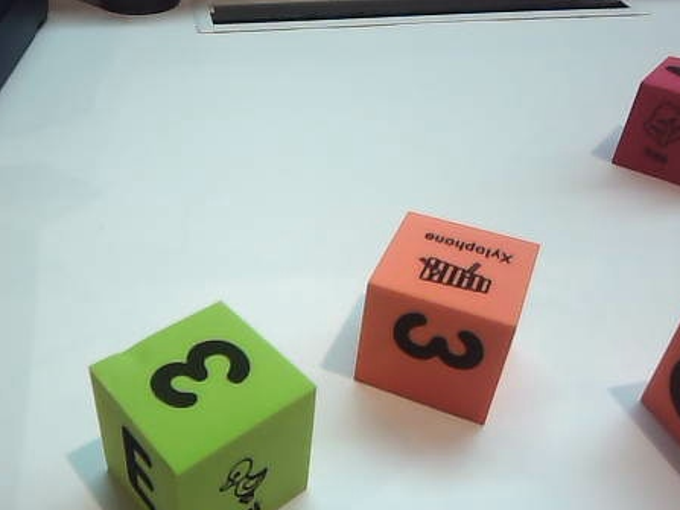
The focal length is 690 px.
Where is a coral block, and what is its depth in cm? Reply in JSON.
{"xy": [448, 285], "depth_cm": 24.2}
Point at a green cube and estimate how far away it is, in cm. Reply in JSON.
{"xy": [204, 410], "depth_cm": 19.8}
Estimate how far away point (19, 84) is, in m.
0.50
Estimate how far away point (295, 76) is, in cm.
50.7
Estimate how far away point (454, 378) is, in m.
0.25
